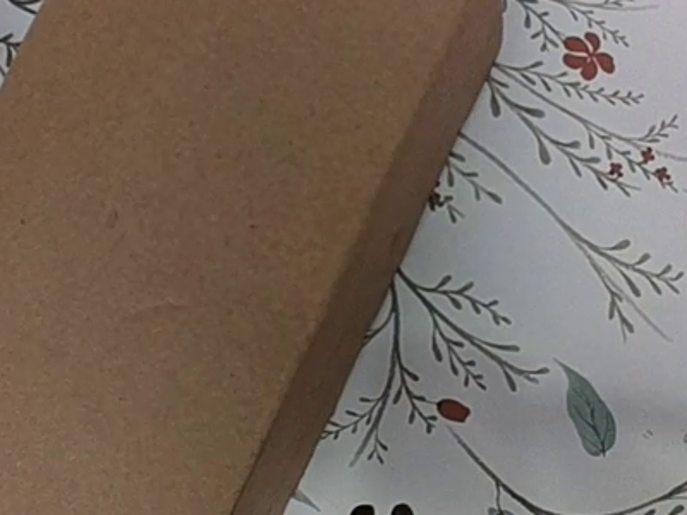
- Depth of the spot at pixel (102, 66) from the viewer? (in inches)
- 4.3 in
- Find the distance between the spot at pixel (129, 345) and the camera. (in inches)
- 4.1 in
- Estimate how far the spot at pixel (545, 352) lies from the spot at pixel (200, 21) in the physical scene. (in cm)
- 11.1 cm
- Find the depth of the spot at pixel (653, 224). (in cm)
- 13.6 cm
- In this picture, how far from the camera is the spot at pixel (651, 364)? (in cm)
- 13.5 cm
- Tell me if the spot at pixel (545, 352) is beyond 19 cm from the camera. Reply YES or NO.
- NO
